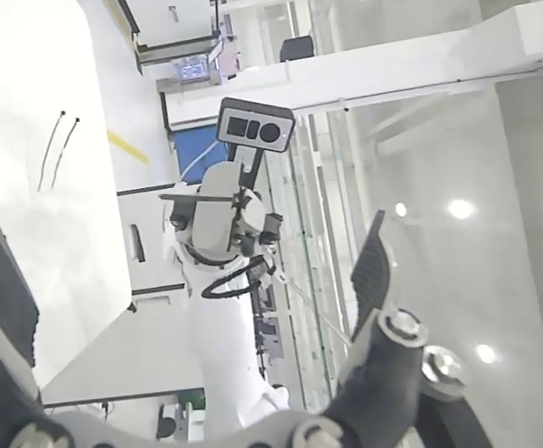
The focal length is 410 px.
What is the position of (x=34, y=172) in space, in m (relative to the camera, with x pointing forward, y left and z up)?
(0.425, 0.285, 0.061)

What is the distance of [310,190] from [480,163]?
7.369ft

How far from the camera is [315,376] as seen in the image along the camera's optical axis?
5.53 meters

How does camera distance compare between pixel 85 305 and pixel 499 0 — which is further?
pixel 499 0

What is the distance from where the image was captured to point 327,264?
214.05 inches

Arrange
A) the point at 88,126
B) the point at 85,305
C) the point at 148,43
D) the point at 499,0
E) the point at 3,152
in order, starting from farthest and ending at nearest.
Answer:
the point at 148,43, the point at 499,0, the point at 88,126, the point at 85,305, the point at 3,152

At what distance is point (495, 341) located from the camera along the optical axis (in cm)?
362.1

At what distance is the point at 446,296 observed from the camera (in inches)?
159.87

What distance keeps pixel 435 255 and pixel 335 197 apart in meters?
1.56

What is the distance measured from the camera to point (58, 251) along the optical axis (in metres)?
0.47

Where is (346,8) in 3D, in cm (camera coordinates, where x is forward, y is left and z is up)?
(446.3, -83.7, 239.1)

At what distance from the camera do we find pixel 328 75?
9.607 feet

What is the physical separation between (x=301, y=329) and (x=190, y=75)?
348.9cm

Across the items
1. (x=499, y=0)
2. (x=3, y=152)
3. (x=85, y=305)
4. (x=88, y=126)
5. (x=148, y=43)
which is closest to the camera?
(x=3, y=152)

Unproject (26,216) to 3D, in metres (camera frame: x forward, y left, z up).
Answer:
(0.396, 0.273, 0.006)

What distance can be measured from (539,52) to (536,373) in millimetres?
2205

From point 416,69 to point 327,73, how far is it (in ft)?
1.84

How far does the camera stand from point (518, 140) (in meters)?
3.06

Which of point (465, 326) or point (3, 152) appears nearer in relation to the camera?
point (3, 152)

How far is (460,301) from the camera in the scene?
391.7 centimetres

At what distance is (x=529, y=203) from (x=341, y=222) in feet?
8.09

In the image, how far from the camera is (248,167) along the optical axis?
0.38 metres
